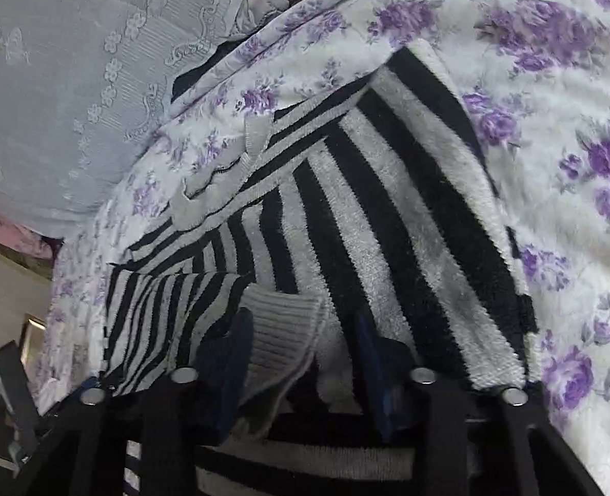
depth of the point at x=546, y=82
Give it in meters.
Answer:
Depth: 0.102 m.
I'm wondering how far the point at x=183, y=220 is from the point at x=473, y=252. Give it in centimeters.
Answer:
~26.5 cm
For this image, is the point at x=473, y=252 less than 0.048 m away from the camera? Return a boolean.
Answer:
False
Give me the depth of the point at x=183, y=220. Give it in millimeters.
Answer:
292 mm or so.
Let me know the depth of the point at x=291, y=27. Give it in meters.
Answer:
I'd say 0.245 m.
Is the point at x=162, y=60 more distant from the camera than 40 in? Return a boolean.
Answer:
False
